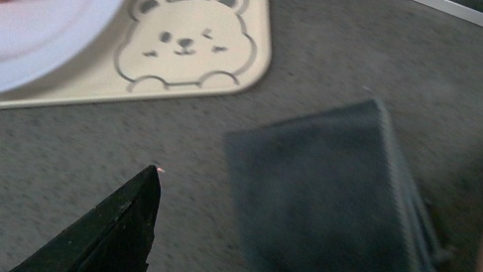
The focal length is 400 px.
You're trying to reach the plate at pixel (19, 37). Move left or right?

left

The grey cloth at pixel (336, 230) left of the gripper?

nope

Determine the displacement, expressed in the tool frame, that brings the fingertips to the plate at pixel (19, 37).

234 mm left, then 62 mm down, then 237 mm forward

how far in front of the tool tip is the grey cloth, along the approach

around 94 mm

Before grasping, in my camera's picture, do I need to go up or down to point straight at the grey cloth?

down

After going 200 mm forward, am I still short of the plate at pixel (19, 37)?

yep

